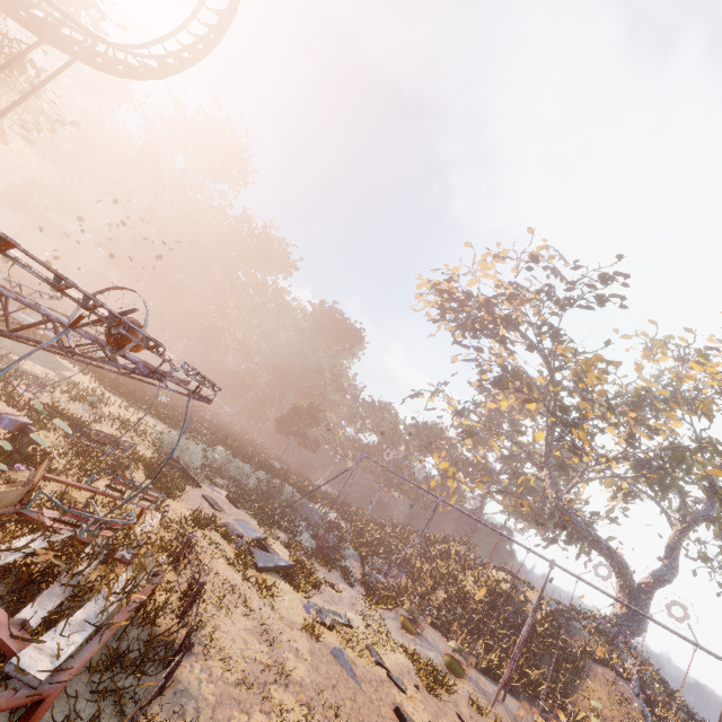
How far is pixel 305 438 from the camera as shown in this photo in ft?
152

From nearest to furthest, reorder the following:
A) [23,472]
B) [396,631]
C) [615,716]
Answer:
[23,472], [396,631], [615,716]

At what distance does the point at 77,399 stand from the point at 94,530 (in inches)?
539

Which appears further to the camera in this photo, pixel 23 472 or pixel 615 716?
pixel 615 716

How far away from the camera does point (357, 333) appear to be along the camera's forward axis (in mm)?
64688

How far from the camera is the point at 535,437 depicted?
2680 cm

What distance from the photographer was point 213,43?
1816 cm

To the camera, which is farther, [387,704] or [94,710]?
[387,704]

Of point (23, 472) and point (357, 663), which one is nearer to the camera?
point (23, 472)

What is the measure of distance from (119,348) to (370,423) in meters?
67.8

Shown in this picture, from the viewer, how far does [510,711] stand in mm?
15422

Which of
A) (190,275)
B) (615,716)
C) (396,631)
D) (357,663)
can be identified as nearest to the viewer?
(357,663)

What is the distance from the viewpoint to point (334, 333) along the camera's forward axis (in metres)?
64.2

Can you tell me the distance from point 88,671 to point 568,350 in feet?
86.6

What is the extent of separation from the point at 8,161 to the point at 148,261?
39822 millimetres

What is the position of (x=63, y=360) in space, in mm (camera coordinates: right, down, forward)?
(-17678, -34, 21469)

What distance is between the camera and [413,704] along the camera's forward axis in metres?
10.4

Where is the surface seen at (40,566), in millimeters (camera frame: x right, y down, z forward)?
(-5449, 3495, 6129)

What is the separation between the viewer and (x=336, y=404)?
6138 cm

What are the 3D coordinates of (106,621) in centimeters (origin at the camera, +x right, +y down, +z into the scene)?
(-420, 429, 596)

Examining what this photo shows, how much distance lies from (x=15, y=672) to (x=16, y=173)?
9856 cm

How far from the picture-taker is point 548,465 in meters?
29.1

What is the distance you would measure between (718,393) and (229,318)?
7051 cm
